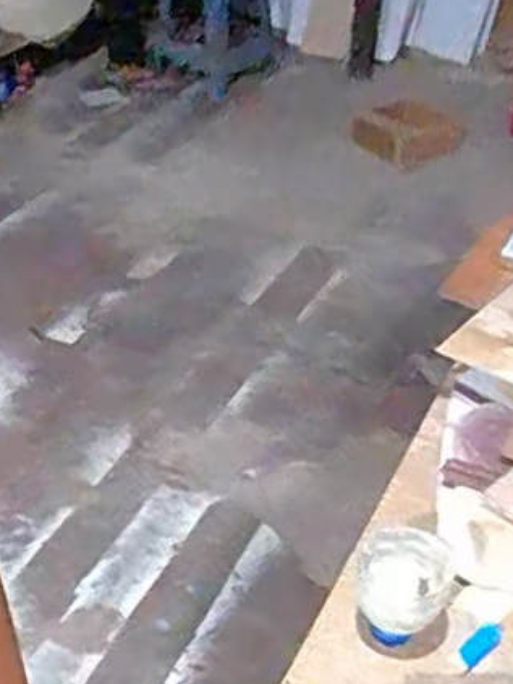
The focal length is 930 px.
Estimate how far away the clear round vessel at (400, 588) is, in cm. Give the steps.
Opposite edges: (403, 527), (403, 646)
Physical size ≈ 8.5 cm
Size in pixels = 646 - 527 = 119 px
Depth = focal length · physical size / size in pixels = 930 · 8.5 / 119 = 66.4 cm
